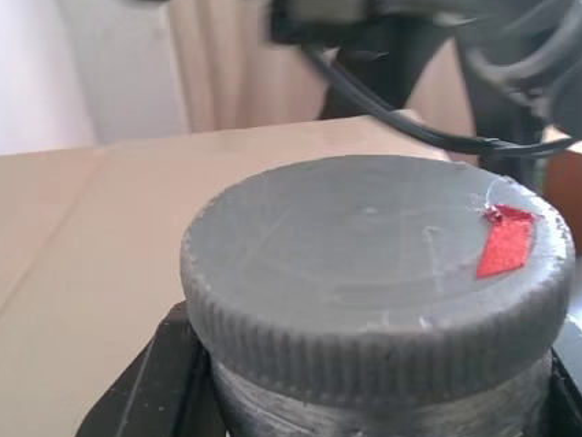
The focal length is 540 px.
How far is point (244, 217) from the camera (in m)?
0.073
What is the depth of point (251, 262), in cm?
6.4
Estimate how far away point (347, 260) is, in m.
0.063
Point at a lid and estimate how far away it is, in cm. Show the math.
Pixel: (333, 286)
Endpoints: (182, 280), (568, 280)
Size in the image = 568 - 182 = 386 px
Physical size ≈ 4.4 cm
Depth = focal length · physical size / size in the image = 540 · 4.4 / 386 = 6.2 cm
